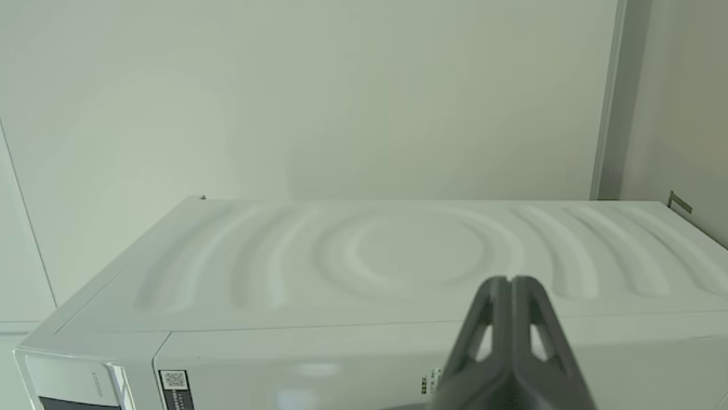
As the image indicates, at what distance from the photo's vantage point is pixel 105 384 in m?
0.590

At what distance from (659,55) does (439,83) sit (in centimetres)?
41.8

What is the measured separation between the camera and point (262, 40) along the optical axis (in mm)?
1073

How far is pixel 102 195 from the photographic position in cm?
116.6

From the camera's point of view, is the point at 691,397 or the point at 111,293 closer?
the point at 691,397

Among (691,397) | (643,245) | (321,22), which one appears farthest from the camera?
(321,22)

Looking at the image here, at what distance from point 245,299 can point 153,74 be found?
23.79 inches

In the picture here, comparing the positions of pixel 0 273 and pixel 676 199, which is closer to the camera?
pixel 676 199

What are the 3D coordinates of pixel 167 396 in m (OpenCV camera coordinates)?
(-0.196, 0.194, 0.571)

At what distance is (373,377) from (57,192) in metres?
0.890

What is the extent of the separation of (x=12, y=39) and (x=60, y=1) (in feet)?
0.361

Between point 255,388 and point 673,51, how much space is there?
34.50 inches

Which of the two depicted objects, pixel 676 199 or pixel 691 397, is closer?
pixel 691 397

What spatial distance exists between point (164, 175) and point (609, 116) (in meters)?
0.880

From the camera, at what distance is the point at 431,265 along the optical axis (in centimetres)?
68.2

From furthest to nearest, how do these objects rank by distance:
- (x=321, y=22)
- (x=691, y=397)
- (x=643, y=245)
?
(x=321, y=22), (x=643, y=245), (x=691, y=397)

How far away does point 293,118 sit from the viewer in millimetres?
1100

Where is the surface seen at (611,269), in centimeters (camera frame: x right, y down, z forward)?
(30.0, 7.5, 60.9)

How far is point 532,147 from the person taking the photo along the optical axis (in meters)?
1.066

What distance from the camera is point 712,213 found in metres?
0.721

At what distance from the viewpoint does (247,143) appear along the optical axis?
111.9 centimetres

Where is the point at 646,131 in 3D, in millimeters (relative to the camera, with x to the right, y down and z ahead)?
(543, -152, 985)

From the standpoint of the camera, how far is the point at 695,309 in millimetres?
515
